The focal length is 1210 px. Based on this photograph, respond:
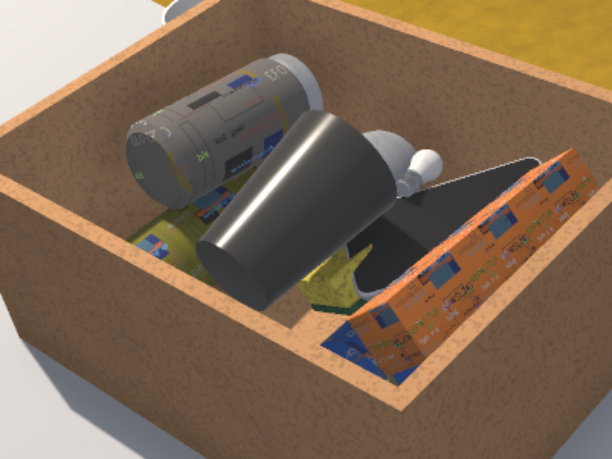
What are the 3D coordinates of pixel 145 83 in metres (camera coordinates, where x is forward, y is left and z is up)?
(0.938, 0.121, 0.111)

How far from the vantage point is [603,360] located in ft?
2.593

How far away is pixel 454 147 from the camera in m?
0.924

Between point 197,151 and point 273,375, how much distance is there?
0.246m

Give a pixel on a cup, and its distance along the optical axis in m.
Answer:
(296,209), 0.750 m

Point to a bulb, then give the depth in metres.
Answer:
(420, 171), 0.826 metres

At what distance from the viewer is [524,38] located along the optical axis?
9.235ft

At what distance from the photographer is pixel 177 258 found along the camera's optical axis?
0.902 m

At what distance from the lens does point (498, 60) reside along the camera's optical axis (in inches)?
33.26

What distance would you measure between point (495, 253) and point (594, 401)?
0.174 m

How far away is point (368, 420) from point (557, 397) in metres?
0.171

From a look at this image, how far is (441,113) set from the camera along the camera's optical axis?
91.2 centimetres

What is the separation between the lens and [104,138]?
927 mm

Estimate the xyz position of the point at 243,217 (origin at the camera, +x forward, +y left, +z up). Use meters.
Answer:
(0.749, 0.038, 0.007)

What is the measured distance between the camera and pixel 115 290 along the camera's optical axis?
30.35 inches
